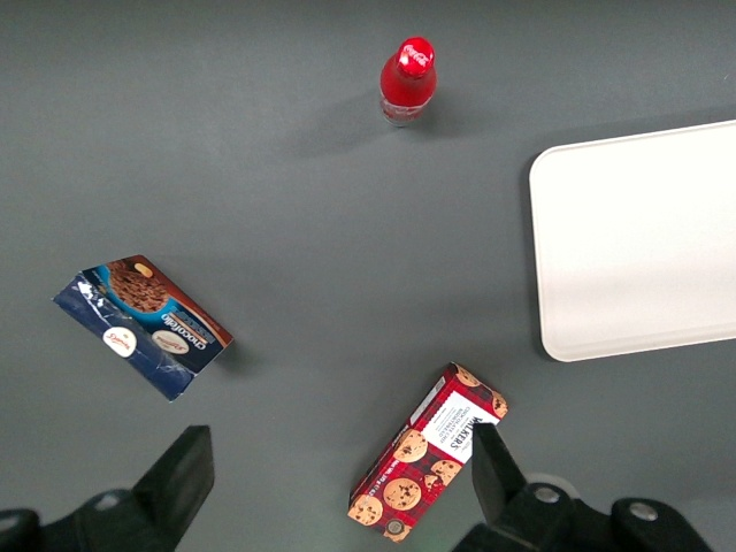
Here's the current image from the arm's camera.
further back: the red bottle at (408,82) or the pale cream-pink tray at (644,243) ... the pale cream-pink tray
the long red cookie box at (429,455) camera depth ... 21.3 inches
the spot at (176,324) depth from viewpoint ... 19.0 inches
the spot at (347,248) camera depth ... 20.9 inches
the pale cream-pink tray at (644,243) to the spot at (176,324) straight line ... 21.6 inches
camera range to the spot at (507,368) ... 22.2 inches
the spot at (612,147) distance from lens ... 19.9 inches
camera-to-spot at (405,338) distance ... 21.8 inches
